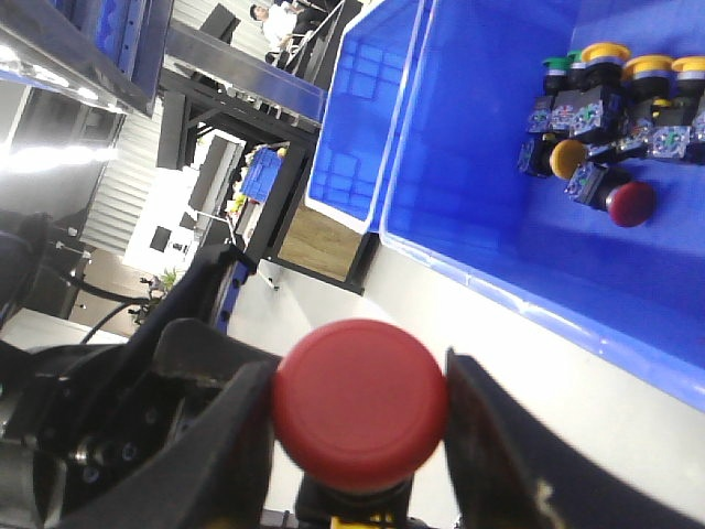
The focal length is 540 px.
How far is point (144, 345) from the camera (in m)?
0.20
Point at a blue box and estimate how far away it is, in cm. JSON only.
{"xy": [615, 289], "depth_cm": 46.2}
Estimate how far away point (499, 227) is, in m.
0.61
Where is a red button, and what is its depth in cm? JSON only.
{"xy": [360, 397], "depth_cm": 9.9}
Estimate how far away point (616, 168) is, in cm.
47.9
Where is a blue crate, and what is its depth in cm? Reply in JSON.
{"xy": [348, 182], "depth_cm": 105.5}
